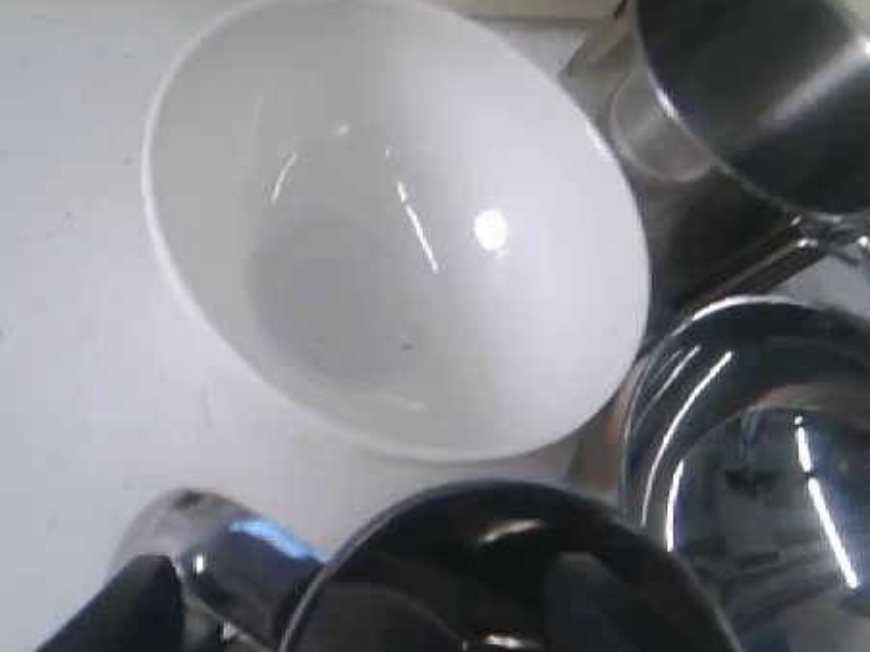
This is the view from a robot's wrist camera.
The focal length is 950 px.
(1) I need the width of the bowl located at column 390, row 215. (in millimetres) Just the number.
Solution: 112
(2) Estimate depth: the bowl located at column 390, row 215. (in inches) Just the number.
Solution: 10.4
